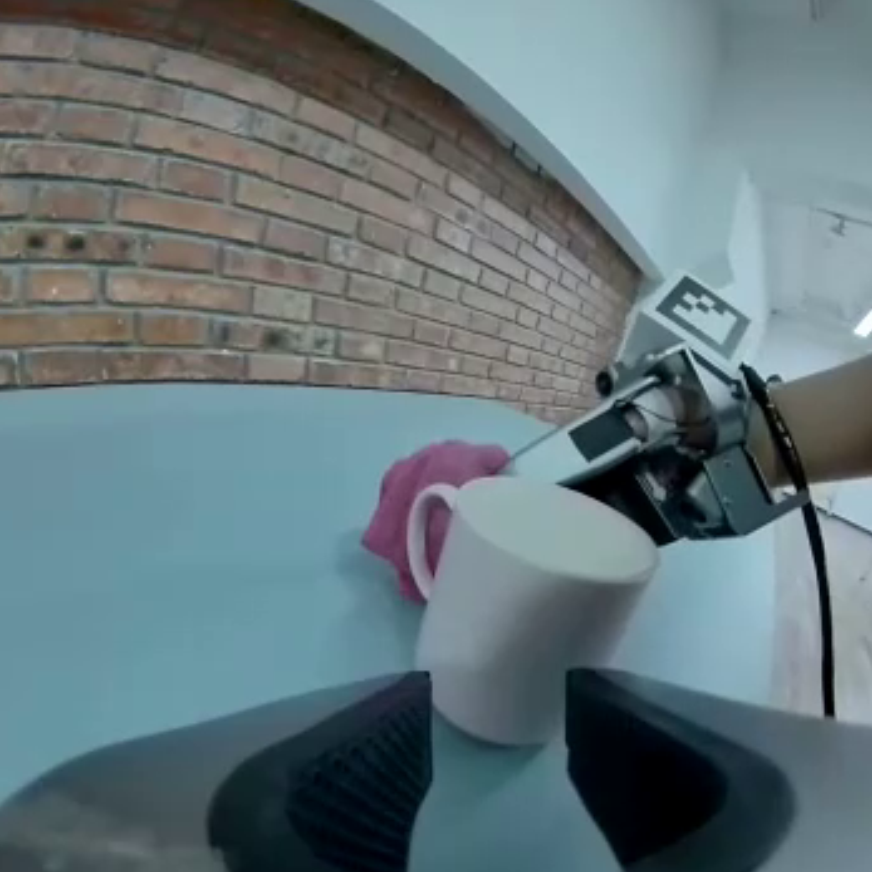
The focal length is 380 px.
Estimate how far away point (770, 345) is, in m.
3.95
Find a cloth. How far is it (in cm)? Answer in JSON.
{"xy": [395, 506], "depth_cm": 20.1}
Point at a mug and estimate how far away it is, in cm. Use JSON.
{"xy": [526, 594], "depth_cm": 11.1}
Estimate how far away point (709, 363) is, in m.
0.17
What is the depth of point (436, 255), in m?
0.76
